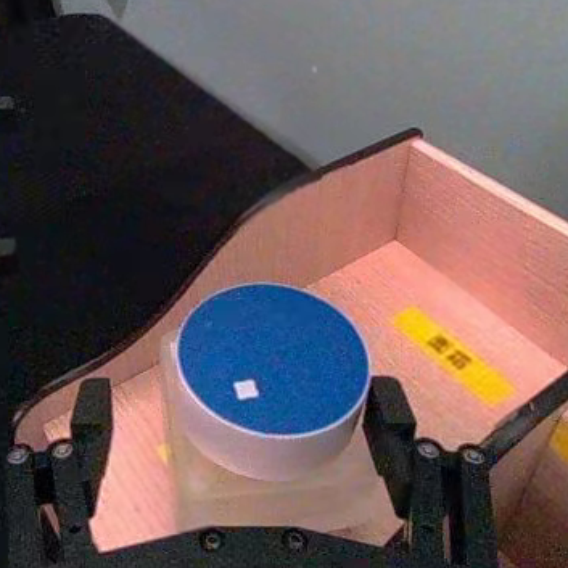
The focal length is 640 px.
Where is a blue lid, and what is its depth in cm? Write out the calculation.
Position in the image: (272, 359)
Opposite edges: (177, 359), (367, 359)
Apparent size = 367 - 177 = 190 px
Actual size ≈ 4.6 cm
Distance from the camera = focal length * actual size / apparent size = 640 * 4.6 / 190 = 15.5 cm
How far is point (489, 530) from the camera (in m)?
0.12
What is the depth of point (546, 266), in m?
0.22
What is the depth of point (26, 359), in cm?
35.4
